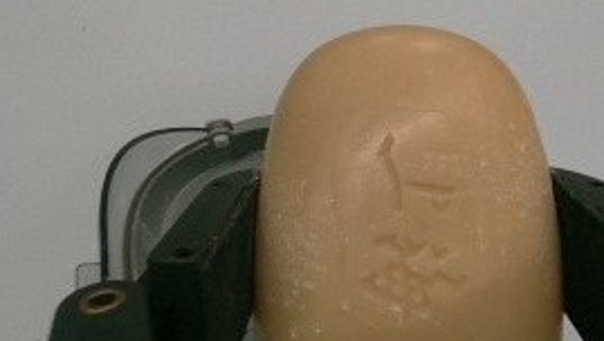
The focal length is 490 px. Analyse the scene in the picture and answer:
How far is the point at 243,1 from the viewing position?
292 mm

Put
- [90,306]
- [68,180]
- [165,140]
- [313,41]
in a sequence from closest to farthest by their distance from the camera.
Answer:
[90,306] < [165,140] < [68,180] < [313,41]

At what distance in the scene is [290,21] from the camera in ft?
0.93

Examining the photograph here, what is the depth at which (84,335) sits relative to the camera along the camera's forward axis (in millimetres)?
61

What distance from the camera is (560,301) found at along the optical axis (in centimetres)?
7.7

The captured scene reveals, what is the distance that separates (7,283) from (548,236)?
0.665ft

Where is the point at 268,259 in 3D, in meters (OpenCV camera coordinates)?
(-0.005, 0.015, 0.081)

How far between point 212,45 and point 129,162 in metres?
0.13

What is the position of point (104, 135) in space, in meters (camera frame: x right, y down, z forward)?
(-0.093, -0.016, 0.241)

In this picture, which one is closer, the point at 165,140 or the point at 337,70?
the point at 337,70

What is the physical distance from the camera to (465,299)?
2.72 inches

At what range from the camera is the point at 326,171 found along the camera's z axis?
78 mm

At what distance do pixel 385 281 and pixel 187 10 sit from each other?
25.6 centimetres

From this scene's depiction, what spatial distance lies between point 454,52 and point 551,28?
0.23 m

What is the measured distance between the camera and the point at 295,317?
0.243 ft

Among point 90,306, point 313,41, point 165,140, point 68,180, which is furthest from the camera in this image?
point 313,41

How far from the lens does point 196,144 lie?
18.4cm

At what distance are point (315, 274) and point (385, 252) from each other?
1.1cm

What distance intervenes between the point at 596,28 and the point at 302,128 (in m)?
0.27

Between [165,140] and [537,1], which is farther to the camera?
[537,1]

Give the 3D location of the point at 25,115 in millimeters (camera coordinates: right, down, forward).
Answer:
(-132, -26, 249)

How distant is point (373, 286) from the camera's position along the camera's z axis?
0.07 meters

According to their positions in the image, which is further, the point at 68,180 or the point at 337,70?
the point at 68,180
